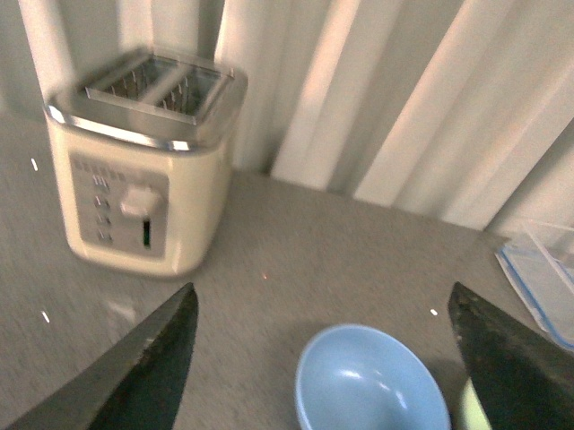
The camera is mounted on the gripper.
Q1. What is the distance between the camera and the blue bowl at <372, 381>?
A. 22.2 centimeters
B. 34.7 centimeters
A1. B

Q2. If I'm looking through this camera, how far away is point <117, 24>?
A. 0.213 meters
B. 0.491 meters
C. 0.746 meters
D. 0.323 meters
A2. B

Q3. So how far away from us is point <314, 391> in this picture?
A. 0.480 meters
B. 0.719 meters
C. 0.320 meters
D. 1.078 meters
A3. C

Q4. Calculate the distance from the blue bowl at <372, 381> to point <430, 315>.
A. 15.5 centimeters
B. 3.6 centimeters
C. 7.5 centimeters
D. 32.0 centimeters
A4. A

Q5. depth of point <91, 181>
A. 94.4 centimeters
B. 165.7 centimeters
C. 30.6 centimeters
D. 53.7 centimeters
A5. C

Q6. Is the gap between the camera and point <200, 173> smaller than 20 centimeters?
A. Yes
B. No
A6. B

